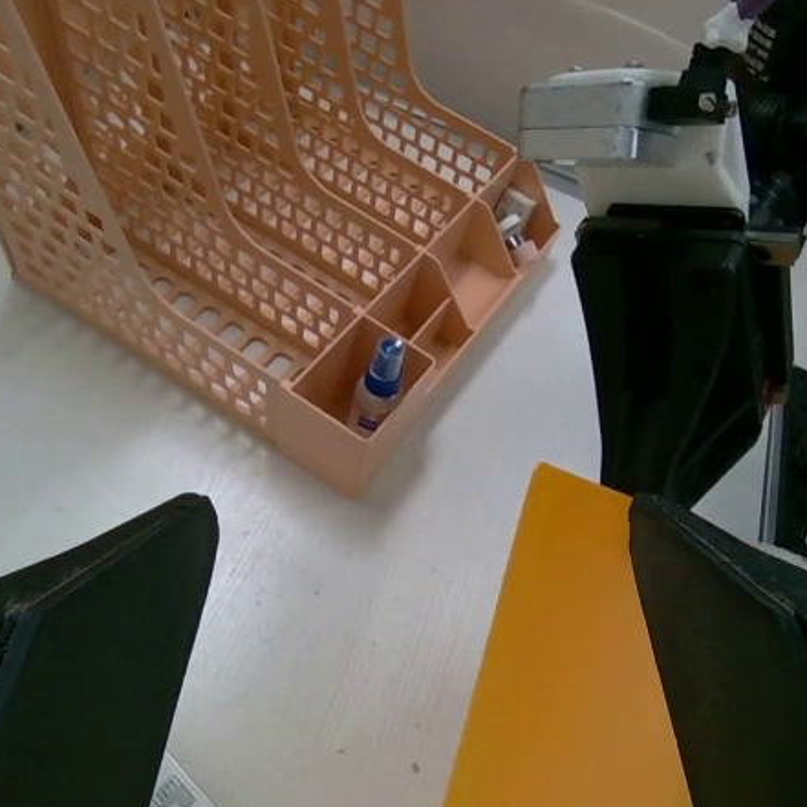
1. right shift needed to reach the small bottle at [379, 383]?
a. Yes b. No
b. No
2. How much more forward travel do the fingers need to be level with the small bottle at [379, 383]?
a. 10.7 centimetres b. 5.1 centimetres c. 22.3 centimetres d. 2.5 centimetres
c. 22.3 centimetres
